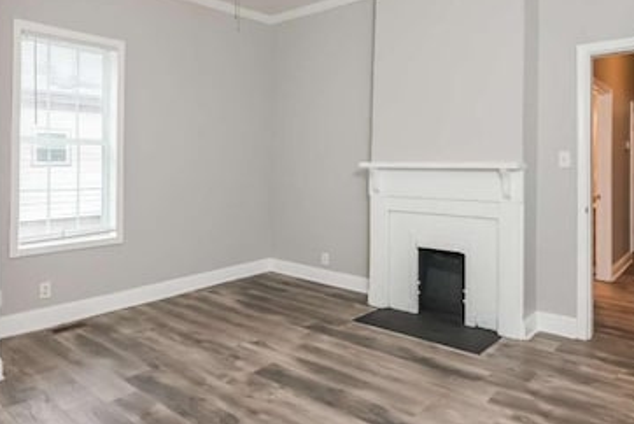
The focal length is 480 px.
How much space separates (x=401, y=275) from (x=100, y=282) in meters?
2.58

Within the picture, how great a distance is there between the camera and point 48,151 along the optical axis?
12.6 ft

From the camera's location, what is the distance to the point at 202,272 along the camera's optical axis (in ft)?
16.3

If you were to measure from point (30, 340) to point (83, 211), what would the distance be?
42.4 inches

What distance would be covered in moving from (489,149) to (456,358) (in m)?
1.52

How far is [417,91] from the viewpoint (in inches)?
158

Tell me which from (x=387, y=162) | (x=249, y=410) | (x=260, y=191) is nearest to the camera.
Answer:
(x=249, y=410)

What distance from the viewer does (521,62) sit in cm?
346

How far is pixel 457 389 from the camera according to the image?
9.55 feet

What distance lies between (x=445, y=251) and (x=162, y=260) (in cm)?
258

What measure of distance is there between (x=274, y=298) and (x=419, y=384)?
1.95m

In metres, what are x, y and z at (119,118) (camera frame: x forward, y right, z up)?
(4.13, -1.73, 0.84)

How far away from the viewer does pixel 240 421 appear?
2.58 meters

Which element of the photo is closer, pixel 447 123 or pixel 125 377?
pixel 125 377

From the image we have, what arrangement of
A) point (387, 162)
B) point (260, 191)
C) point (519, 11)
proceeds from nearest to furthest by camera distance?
point (519, 11), point (387, 162), point (260, 191)

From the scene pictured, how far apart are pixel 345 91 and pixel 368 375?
2849 mm

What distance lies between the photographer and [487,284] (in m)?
3.81

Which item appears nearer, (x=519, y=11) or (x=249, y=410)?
(x=249, y=410)

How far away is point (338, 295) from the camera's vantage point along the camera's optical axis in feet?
15.7

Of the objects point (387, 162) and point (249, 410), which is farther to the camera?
point (387, 162)

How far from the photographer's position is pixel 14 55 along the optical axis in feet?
11.4

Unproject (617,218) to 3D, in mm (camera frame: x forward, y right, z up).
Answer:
(5698, 3485, -38)

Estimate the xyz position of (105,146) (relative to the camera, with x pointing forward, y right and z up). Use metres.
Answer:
(4.17, -1.86, 0.59)
